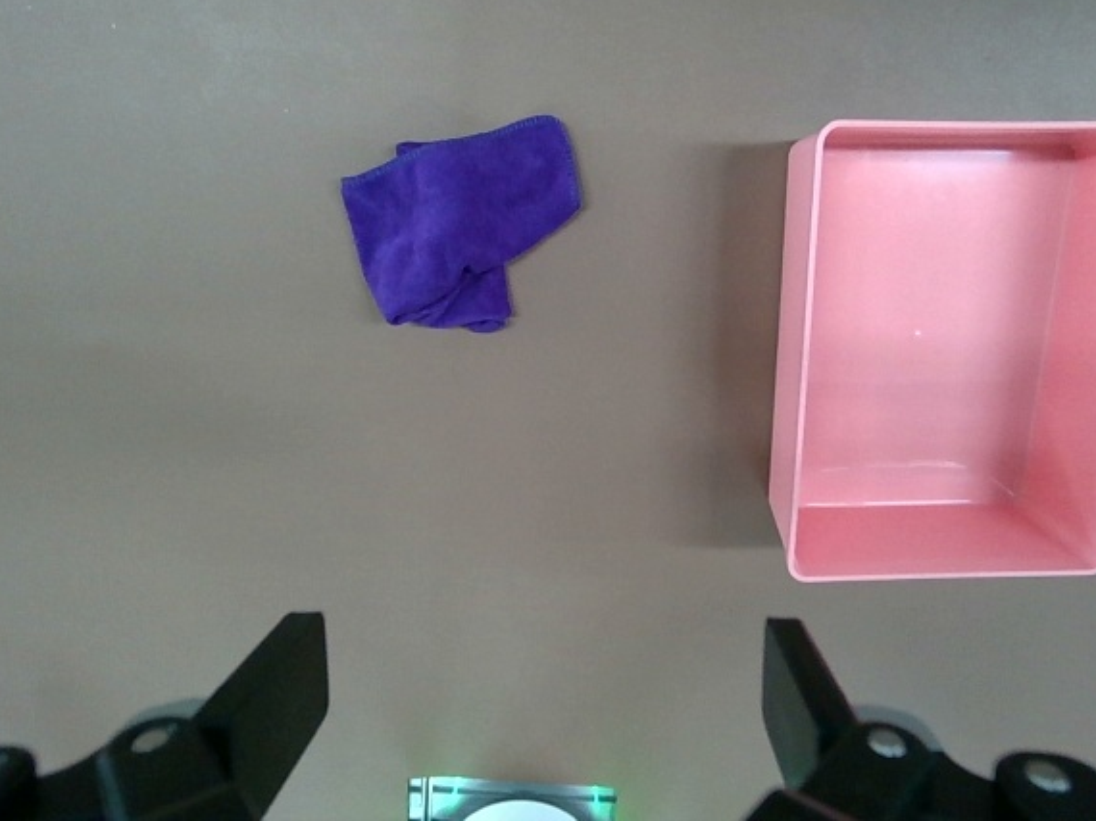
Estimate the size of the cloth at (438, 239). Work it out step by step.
True span ≈ 16.8 cm
Edges: (359, 255), (578, 211)
Span in the image = √((578 - 359)² + (255 - 211)²) = 223 px
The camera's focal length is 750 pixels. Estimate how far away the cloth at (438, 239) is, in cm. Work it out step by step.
Distance from the camera = focal length × true span / span in the image = 750 × 16.8 / 223 = 56.5 cm
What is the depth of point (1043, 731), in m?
0.707
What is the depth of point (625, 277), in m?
0.582
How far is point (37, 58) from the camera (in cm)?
52.7
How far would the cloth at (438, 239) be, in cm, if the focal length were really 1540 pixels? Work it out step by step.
Distance from the camera = focal length × true span / span in the image = 1540 × 16.8 / 223 = 116.0 cm
